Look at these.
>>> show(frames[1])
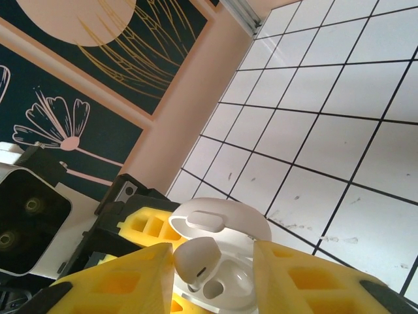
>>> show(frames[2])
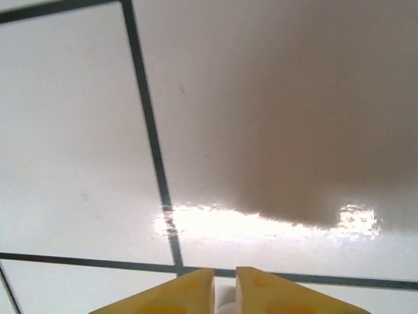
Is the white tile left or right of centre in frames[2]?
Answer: right
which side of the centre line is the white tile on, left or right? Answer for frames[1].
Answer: right
